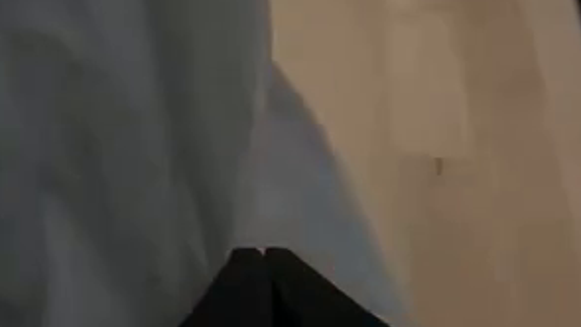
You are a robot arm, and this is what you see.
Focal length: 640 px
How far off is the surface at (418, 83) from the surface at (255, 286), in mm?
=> approximately 303 millimeters
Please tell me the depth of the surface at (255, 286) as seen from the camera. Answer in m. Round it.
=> approximately 0.09 meters
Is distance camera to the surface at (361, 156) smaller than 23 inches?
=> yep
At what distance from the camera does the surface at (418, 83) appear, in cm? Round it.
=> approximately 38 centimeters
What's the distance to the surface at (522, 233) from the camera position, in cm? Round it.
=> approximately 33 centimeters
